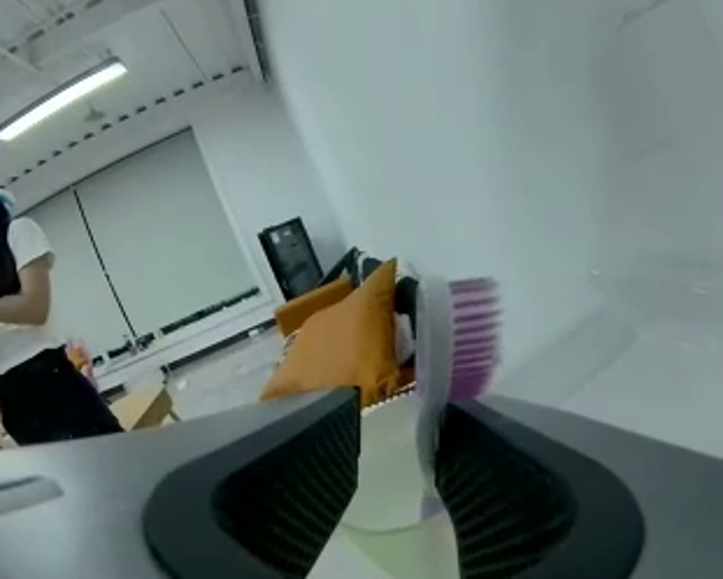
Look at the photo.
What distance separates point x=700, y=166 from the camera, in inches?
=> Around 6.4in.
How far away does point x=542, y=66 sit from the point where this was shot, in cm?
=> Point x=542, y=66 sits about 24.9cm away.
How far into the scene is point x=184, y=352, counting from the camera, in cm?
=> The depth is 412.9cm.
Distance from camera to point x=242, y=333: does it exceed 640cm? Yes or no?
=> no
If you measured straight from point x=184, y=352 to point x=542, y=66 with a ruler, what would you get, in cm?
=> roughly 461.9cm
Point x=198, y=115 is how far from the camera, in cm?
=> The depth is 353.8cm.
